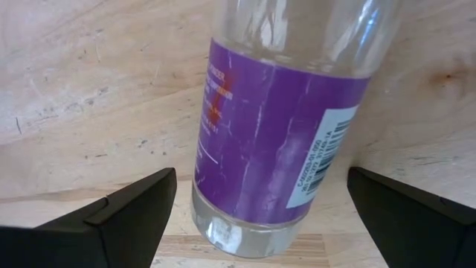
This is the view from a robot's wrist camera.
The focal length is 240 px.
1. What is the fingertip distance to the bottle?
about 6.5 cm
